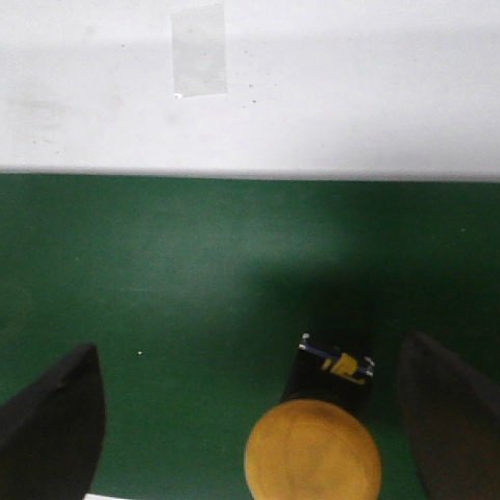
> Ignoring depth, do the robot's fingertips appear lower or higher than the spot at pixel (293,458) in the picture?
The robot's fingertips are higher in the picture.
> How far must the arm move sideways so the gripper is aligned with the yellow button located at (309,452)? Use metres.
It comes to 0.015 m to the right.
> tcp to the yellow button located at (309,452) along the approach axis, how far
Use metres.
That'd be 0.017 m.
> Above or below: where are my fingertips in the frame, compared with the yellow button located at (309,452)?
The fingertips appear above the yellow button located at (309,452) in the frame.
